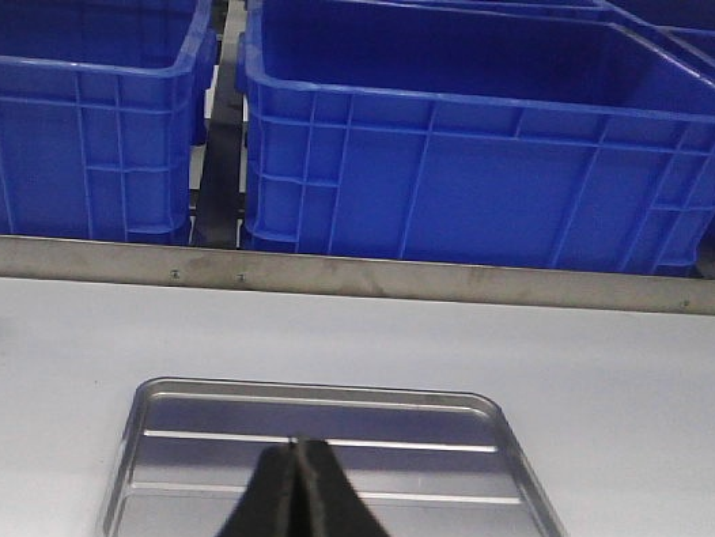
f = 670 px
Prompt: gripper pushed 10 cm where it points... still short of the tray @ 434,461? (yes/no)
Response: yes

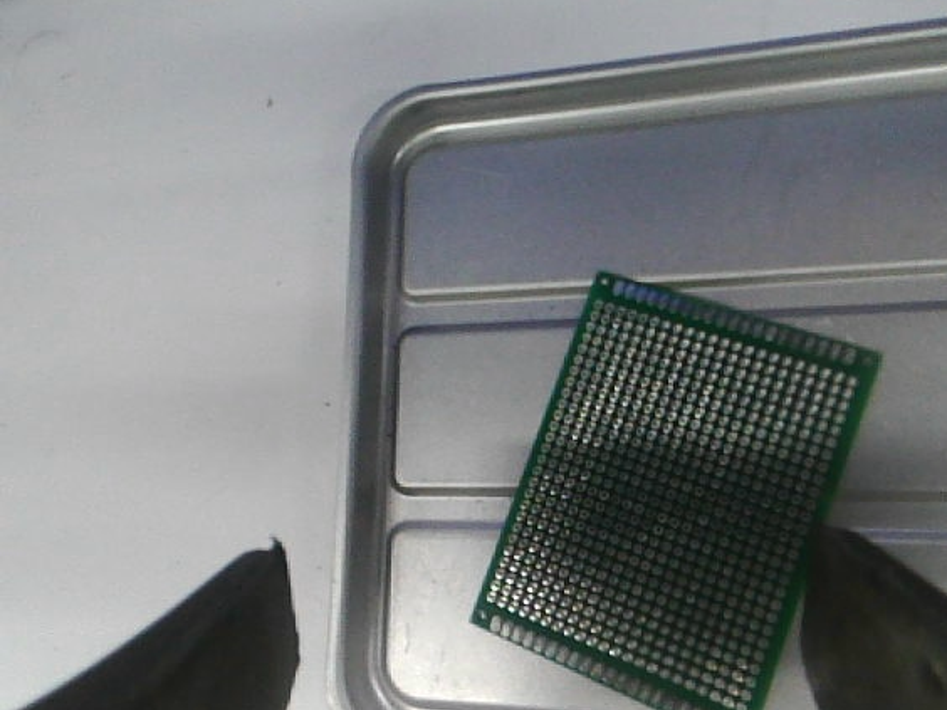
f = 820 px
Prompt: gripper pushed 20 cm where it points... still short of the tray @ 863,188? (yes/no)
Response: no

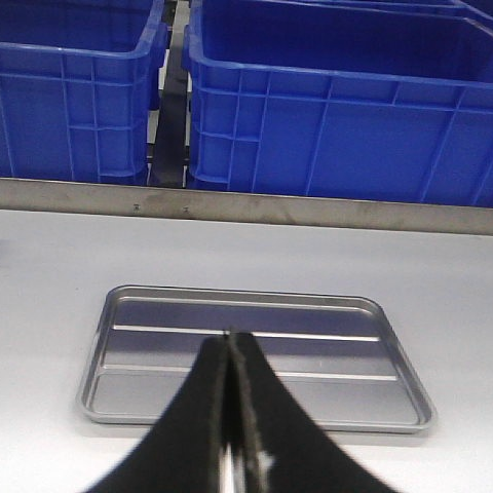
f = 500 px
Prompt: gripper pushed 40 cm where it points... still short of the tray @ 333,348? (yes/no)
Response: no

